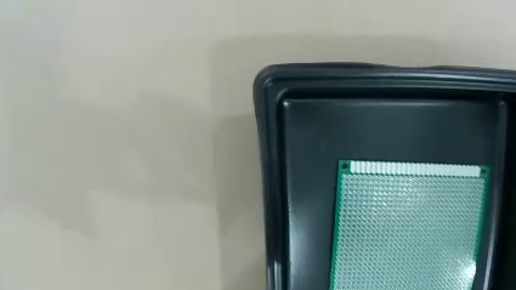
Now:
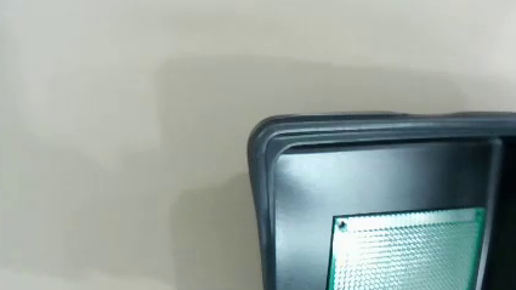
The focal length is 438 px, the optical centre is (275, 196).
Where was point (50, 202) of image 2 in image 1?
[89, 126]
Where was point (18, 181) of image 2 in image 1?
[64, 107]
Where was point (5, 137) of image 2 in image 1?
[57, 70]
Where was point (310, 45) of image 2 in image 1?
[318, 2]
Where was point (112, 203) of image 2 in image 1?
[142, 129]
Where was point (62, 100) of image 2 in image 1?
[108, 40]
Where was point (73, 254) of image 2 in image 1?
[104, 173]
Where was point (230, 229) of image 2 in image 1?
[242, 158]
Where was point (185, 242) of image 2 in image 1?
[202, 167]
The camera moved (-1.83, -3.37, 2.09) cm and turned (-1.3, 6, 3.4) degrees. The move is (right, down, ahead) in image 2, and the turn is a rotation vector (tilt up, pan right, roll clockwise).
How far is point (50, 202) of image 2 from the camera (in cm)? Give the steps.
In image 1: (89, 126)
Lens distortion: too large to triangulate
Estimated depth ≈ 16.0 cm
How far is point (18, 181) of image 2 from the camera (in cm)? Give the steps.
In image 1: (64, 107)
Lens distortion: too large to triangulate
Estimated depth ≈ 15.5 cm
